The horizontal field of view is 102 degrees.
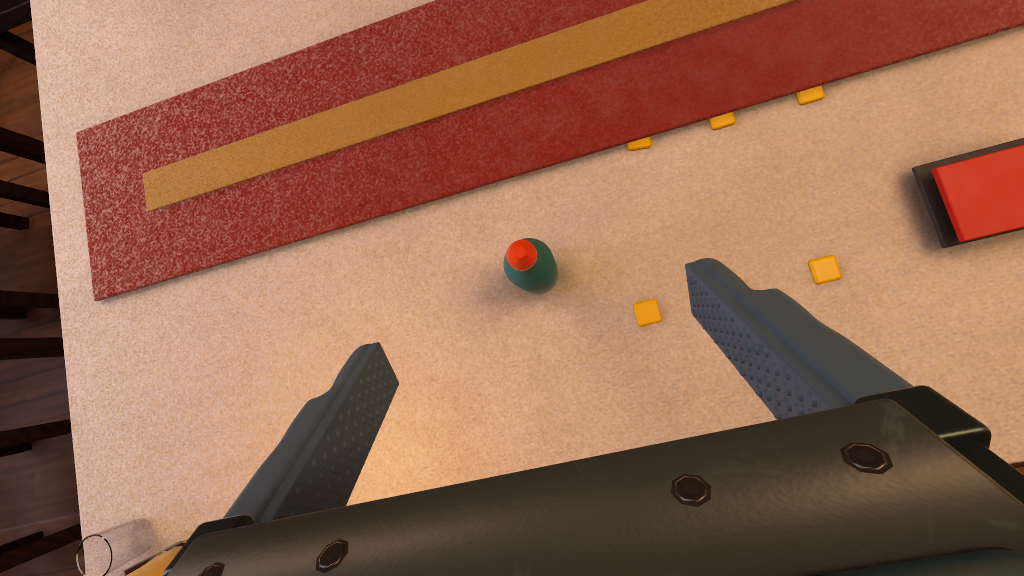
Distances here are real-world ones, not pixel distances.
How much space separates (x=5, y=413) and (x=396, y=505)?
280.3cm

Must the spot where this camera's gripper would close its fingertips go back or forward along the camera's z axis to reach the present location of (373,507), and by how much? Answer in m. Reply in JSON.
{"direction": "back", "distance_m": 0.086}

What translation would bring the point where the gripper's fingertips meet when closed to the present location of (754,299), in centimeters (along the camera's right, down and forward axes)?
(5.5, -1.1, -4.4)

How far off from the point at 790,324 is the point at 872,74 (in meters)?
0.790

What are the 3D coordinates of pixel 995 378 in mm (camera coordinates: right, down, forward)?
(658, 123, 570)

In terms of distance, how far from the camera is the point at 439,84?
730 mm

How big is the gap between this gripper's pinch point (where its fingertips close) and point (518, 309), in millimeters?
535

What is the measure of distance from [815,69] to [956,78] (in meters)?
0.193

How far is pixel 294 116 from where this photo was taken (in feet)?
2.548

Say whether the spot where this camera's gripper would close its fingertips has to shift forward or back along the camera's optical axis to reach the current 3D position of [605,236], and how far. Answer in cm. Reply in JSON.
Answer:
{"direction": "forward", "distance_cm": 52.3}

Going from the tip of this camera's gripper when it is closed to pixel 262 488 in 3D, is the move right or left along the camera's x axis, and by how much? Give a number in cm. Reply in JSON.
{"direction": "left", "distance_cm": 6.5}

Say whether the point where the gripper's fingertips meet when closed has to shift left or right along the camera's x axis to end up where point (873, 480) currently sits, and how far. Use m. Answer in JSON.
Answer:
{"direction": "right", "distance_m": 0.034}

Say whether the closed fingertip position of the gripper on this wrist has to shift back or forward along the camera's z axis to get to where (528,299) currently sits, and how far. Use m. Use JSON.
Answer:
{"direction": "forward", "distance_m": 0.534}

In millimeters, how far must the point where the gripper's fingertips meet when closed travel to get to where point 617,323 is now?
533

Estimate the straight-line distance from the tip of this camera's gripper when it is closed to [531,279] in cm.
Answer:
39.0

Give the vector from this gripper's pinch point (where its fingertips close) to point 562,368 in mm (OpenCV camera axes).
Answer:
(73, 114, 515)

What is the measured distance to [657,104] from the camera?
0.668m

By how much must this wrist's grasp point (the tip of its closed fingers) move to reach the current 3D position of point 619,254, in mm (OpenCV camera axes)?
(164, -68, 516)

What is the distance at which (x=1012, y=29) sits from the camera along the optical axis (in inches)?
23.86

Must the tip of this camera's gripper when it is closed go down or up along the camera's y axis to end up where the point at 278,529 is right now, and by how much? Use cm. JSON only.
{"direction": "down", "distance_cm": 2.5}
